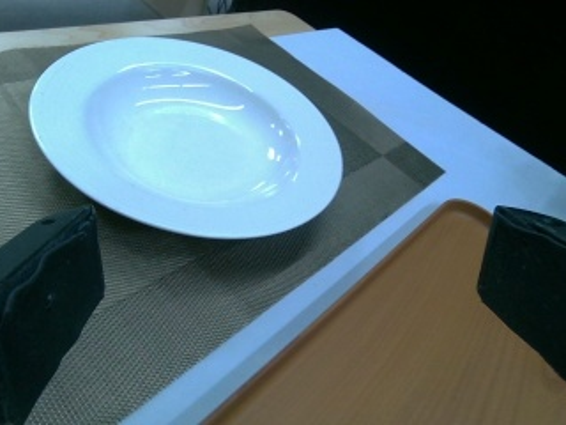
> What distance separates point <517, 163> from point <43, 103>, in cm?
~48.8 centimetres
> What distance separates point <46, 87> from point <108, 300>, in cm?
~14.5 centimetres
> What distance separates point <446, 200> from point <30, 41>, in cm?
~41.3 centimetres
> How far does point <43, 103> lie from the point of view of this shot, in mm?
About 223 millimetres from the camera.
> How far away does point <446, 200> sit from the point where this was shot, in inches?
Depth: 13.5 inches.
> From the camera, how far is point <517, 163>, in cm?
47.2 centimetres.
